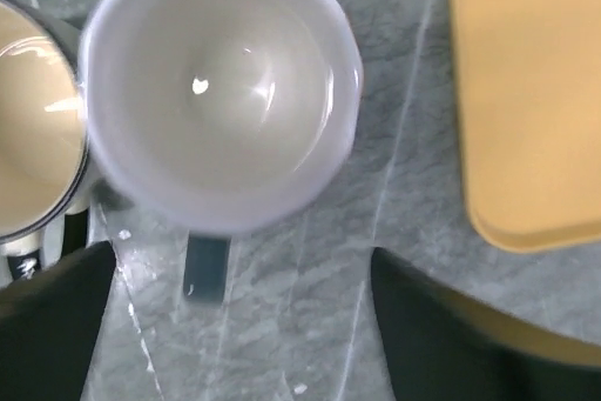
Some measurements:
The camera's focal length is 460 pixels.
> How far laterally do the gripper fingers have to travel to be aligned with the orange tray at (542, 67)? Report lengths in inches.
6.1 inches right, more or less.
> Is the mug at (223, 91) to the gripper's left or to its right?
left
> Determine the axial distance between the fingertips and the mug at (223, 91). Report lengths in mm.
115 millimetres.
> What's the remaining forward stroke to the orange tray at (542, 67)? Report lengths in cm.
12.9 centimetres more.
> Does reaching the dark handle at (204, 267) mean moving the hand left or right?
Looks like left.
